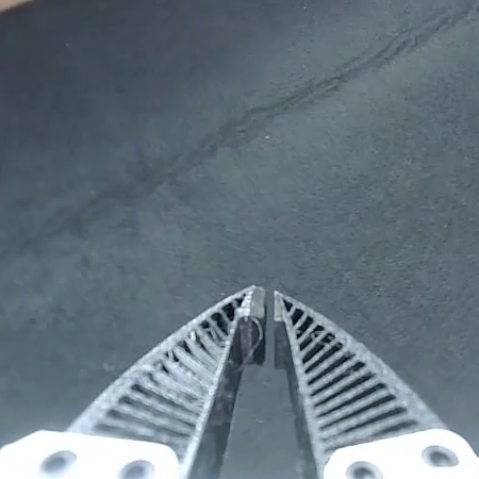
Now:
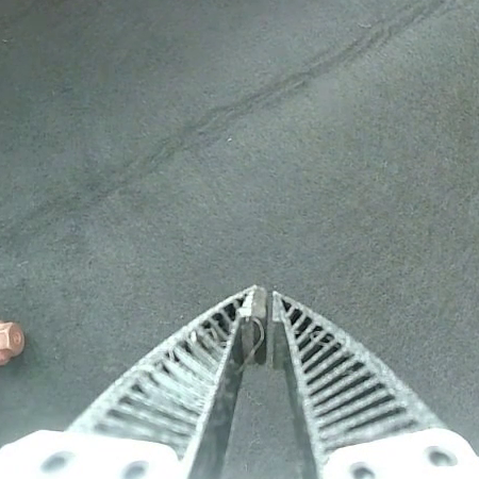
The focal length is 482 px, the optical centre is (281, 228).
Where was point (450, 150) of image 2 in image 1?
[471, 150]
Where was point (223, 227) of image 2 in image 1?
[260, 215]
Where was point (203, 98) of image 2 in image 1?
[243, 99]
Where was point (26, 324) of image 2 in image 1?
[88, 295]
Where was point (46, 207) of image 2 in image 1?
[104, 194]
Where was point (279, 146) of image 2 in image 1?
[312, 144]
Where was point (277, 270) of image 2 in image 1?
[308, 256]
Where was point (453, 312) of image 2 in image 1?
[470, 297]
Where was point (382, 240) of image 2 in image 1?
[405, 230]
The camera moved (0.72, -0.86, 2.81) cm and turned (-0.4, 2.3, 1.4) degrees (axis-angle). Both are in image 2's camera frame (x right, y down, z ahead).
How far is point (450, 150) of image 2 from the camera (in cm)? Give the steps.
In image 1: (471, 150)
Lens distortion: small
Without the rotation = (471, 150) rotated by (0.4, -2.3, -1.4) degrees = (447, 143)
Disparity in y = 143 - 150 = -7 px, too small to triangulate
Depth ≈ 29.8 cm
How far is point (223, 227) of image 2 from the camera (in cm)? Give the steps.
In image 1: (260, 215)
Lens distortion: small
Without the rotation = (260, 215) rotated by (0.4, -2.3, -1.4) degrees = (240, 212)
Disparity in x = 240 - 223 = 17 px
Pixels from centre = 240 - 281 = -41 px
Depth = (focal length · move right - pixels from centre · move ahead) / disparity = (482 · 0.72 - (-41) · 2.81) / 17 = (347.04 - (-115.21)) / 17 = 462.25 / 17 = 27.2 cm
